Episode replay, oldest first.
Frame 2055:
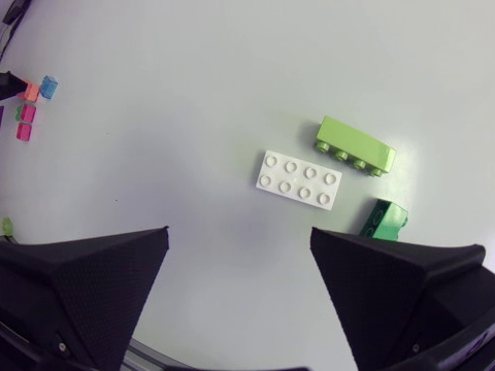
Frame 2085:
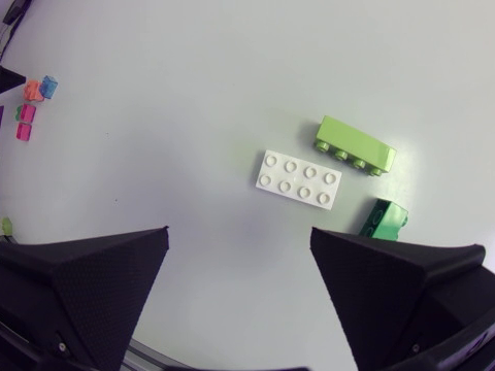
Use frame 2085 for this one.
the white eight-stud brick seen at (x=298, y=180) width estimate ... 3.0 cm
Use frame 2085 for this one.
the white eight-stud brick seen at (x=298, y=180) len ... 6.3 cm
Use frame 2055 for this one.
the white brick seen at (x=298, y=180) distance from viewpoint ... 17.8 cm
